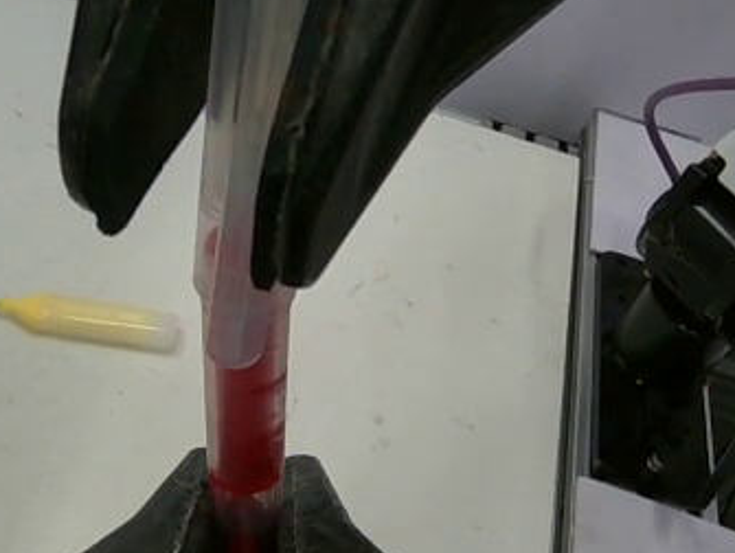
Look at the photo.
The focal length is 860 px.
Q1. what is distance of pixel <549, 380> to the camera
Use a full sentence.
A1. The camera sees pixel <549, 380> at a depth of 55 cm.

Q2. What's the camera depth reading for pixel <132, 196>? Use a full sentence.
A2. The distance between the lens and pixel <132, 196> is 8 cm.

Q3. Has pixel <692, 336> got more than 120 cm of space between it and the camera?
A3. No.

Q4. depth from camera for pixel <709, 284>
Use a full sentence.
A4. Pixel <709, 284> has a depth from the camera of 47 cm.

